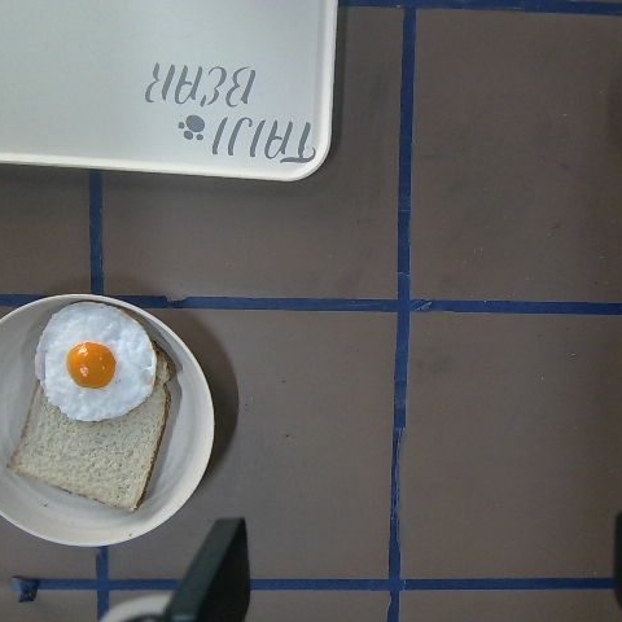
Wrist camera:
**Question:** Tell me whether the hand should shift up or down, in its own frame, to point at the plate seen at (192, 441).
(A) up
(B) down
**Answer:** (B)

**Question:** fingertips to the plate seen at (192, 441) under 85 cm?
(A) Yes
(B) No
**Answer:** (A)

